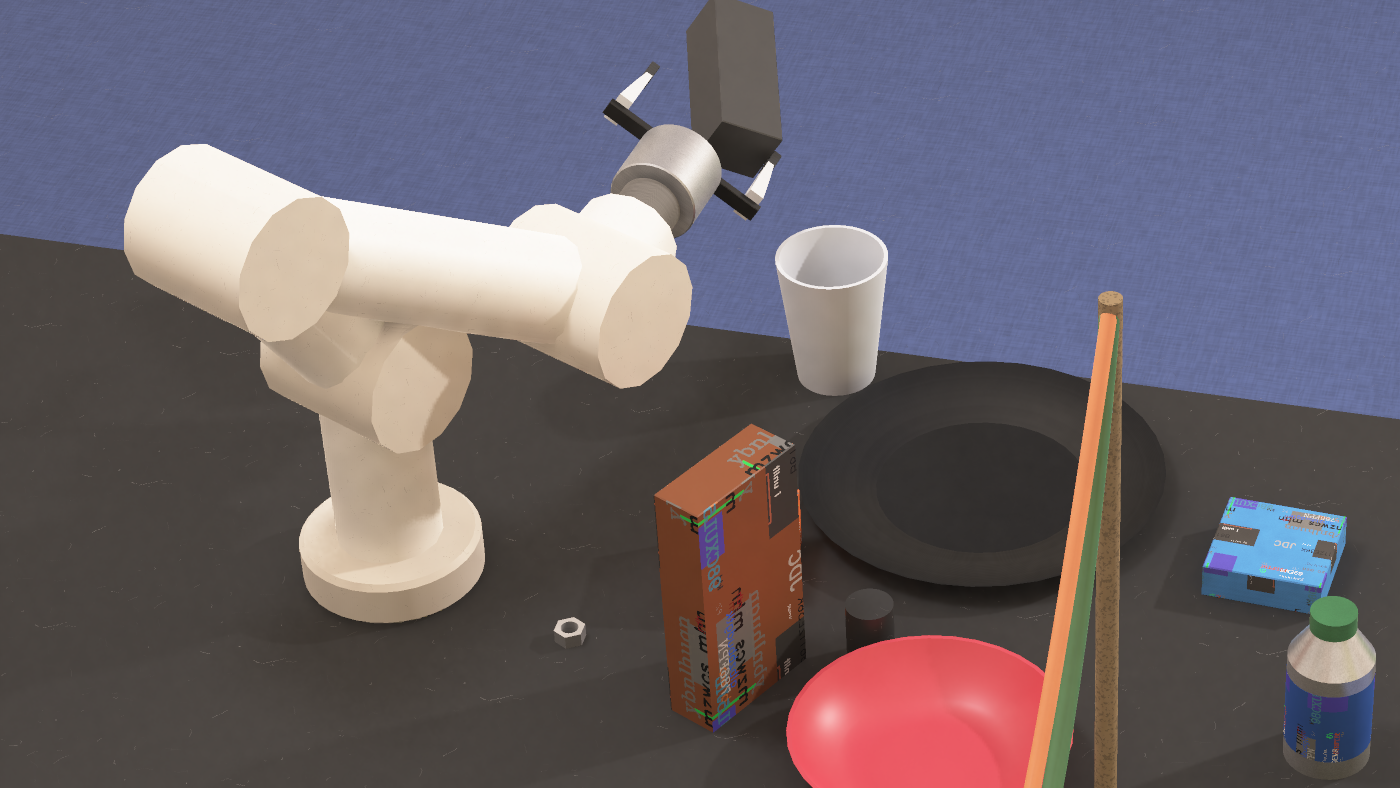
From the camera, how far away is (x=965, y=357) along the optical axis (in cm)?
428.7

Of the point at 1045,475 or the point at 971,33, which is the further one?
the point at 971,33

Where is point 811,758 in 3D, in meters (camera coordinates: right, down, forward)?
(0.072, 0.236, 2.415)

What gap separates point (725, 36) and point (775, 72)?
0.149 ft

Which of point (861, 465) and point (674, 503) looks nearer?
point (674, 503)

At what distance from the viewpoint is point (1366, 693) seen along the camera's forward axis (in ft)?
7.768

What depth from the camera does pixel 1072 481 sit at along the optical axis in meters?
2.657

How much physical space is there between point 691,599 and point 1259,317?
2027 mm

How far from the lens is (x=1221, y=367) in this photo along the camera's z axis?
4.243 metres

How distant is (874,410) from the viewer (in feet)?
8.927

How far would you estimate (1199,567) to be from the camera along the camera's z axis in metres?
2.579

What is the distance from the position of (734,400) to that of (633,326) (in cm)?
25.6

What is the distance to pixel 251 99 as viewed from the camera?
4.828 meters

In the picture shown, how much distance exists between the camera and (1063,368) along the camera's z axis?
13.973 feet

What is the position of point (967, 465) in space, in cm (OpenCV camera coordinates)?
(19.2, 5.1, 267.9)

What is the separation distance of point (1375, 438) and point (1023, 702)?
1.307ft

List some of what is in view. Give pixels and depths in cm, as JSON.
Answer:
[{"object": "block", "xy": [735, 83], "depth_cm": 272.4}, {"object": "plate", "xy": [966, 472], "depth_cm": 267.3}]

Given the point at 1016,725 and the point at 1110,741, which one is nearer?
the point at 1110,741
